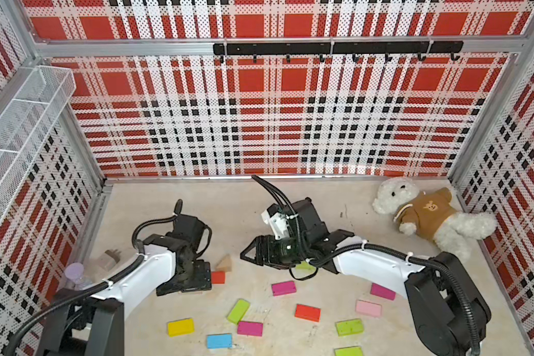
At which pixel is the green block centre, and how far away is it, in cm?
(240, 308), 94.1 cm
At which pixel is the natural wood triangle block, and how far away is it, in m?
(225, 263), 1.012 m
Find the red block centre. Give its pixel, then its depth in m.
(301, 311), 0.939 m
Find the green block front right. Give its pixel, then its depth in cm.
(343, 355), 87.0 cm
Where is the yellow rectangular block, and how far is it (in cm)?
(182, 327), 91.1 cm
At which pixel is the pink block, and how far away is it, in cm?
(369, 309), 94.6 cm
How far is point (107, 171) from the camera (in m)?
1.261
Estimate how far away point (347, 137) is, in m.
1.179
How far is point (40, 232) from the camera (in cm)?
96.6
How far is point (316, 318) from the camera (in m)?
0.929
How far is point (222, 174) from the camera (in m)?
1.289
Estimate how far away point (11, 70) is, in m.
0.860
